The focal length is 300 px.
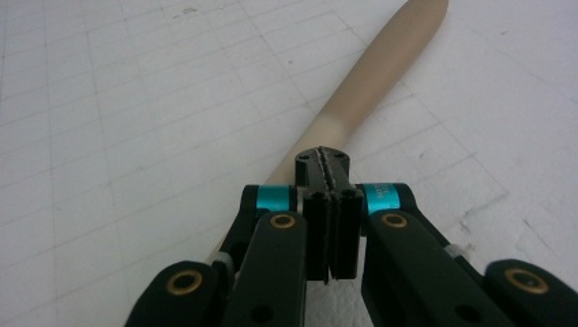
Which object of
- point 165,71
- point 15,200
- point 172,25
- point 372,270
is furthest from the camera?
point 172,25

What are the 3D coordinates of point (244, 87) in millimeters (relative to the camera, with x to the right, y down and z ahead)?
(-22, -38, 150)

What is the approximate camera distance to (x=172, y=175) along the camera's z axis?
12.6cm

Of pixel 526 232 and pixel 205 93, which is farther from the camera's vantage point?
pixel 205 93

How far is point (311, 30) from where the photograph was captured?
0.170 m

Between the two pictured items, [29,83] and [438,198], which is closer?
[438,198]

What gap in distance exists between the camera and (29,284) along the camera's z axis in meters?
0.107

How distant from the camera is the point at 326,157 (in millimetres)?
92

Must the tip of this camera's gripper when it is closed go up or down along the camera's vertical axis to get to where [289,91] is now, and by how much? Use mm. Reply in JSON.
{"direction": "up", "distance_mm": 42}

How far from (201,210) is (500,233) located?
111mm

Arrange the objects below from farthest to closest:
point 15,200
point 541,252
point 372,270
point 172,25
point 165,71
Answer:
point 172,25 → point 165,71 → point 15,200 → point 541,252 → point 372,270

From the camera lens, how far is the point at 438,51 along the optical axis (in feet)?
0.509

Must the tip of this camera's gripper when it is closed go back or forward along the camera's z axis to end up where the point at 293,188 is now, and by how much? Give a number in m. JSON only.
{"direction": "back", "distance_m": 0.029}

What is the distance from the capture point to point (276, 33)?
0.171m

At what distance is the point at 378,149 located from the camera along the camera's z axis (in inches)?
4.98

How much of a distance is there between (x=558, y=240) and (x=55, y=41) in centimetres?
26.9

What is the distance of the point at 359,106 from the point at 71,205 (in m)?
0.125

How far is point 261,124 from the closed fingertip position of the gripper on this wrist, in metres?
0.041

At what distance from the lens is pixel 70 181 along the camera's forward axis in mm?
128

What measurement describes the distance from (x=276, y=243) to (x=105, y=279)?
81 millimetres

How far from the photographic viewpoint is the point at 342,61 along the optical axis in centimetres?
15.5

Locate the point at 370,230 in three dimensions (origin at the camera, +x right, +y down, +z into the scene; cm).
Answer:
(1.9, 1.6, 6.9)

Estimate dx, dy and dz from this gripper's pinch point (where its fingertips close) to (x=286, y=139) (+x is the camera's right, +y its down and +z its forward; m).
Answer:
(-0.010, -0.017, 0.020)

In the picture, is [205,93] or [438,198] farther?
[205,93]

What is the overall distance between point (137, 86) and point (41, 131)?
49 mm

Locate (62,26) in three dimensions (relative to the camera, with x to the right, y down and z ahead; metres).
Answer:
(-0.145, -0.087, 0.188)

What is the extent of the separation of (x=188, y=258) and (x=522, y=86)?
0.167m
